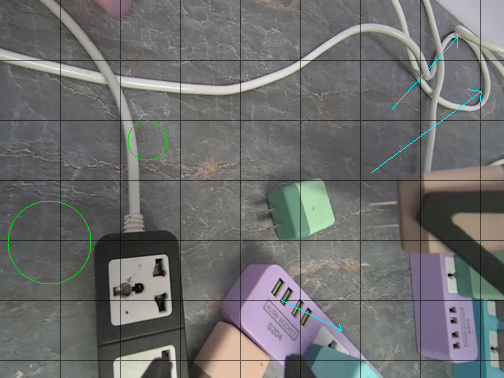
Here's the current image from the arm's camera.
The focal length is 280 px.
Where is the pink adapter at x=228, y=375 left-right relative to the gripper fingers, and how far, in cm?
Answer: Right 0.5 cm
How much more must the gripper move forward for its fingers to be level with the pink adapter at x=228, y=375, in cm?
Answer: Around 5.7 cm
